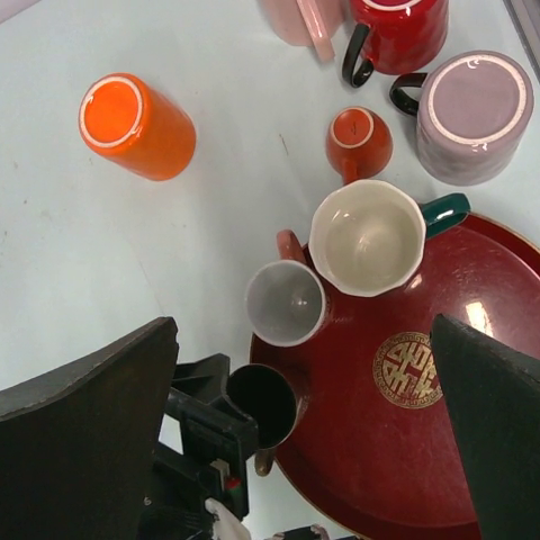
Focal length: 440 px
Suppose someone exchanges the positions of the teal handle and the pink mug located at (287, 302); where would the teal handle sit relative to the pink mug located at (287, 302) in the photo, left or right?
left
If a divider were set up midway between the pink mug located at (287, 302) and the orange mug located at (135, 126), which compartment would the orange mug located at (135, 126) end up in, from the camera's view: right or left?
left
Would nudging the orange mug located at (135, 126) rightward in the camera's view give it more room from the teal handle?
no
